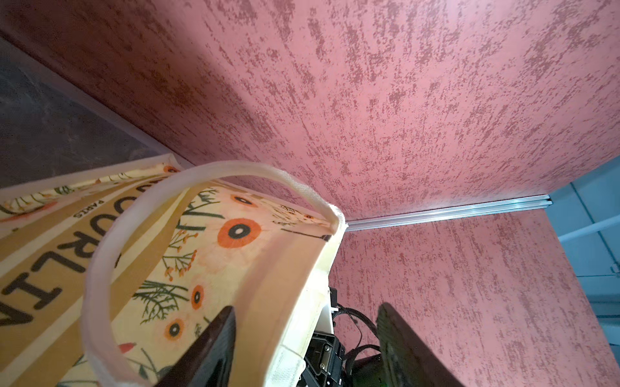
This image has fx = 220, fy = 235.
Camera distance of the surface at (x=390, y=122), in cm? That's 38.8 cm.
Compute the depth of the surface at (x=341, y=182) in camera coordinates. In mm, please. Depth: 593 mm.
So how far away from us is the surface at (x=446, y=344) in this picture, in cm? 70.8 cm from the camera.
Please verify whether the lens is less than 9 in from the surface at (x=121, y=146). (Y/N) N
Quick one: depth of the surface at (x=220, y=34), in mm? It's about 258 mm away.
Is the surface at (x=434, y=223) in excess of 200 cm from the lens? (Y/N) N
